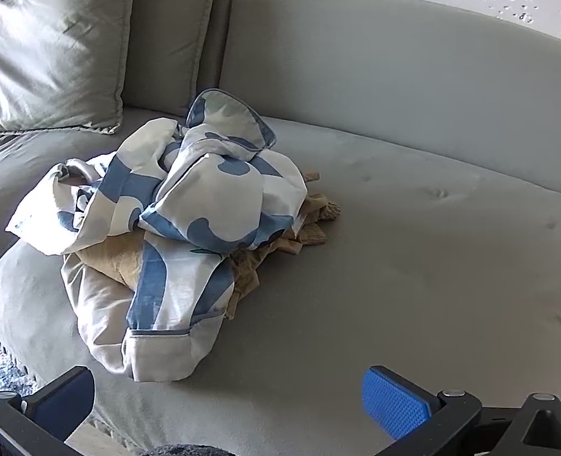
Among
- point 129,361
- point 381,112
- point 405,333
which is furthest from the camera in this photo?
point 381,112

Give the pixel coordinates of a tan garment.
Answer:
(317, 218)

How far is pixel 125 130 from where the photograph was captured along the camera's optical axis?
0.75 metres

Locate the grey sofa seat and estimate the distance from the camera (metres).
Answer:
(451, 280), 0.430 metres

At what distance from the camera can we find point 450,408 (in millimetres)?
88

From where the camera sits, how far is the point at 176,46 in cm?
78.2

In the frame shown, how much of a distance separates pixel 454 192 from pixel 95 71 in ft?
2.20

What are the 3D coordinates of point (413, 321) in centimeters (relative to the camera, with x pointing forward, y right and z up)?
(38.5, 13.1, -8.8)

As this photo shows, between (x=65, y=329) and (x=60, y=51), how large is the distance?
0.62m

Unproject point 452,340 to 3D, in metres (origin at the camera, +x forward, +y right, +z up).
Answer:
(0.364, 0.168, -0.102)

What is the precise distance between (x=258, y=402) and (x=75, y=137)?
643mm

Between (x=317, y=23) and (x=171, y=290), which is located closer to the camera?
(x=171, y=290)

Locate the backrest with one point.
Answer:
(423,62)

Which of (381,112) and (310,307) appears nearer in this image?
(310,307)

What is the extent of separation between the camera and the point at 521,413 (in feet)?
0.26

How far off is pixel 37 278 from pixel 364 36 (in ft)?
2.19

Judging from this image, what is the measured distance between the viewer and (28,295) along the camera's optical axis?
1.302ft

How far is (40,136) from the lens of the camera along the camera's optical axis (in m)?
0.74

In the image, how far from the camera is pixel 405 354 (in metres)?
0.35

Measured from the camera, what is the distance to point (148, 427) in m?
0.30
